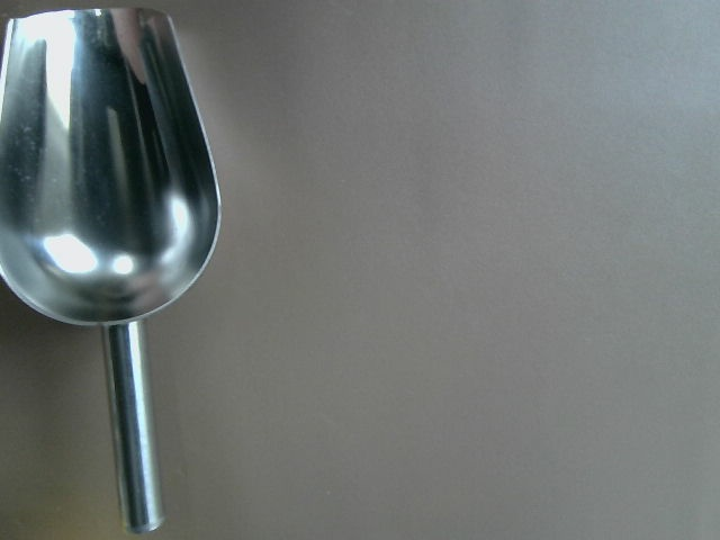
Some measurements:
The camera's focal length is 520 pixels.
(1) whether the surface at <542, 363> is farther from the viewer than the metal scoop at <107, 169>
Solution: yep
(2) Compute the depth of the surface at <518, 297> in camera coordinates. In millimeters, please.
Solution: Somewhere near 304 mm.
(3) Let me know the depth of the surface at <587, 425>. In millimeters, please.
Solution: I'd say 324 mm.
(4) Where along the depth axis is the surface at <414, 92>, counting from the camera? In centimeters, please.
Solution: Around 27.8 cm.
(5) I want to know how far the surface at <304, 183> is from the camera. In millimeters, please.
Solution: Estimated at 277 mm.
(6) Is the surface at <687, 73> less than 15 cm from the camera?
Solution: nope
